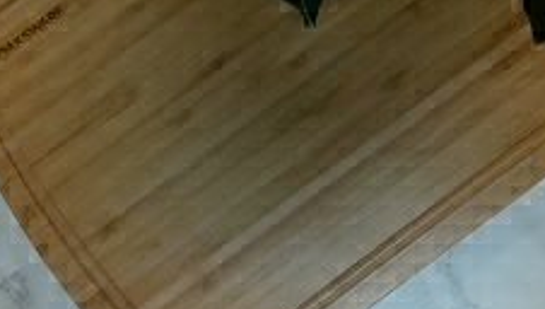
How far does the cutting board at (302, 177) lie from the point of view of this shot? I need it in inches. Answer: 17.0
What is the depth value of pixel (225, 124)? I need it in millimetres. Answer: 440
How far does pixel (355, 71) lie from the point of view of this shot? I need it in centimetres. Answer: 43.8
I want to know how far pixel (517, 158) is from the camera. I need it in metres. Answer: 0.426
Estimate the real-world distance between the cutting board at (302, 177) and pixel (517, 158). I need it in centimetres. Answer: 12.4
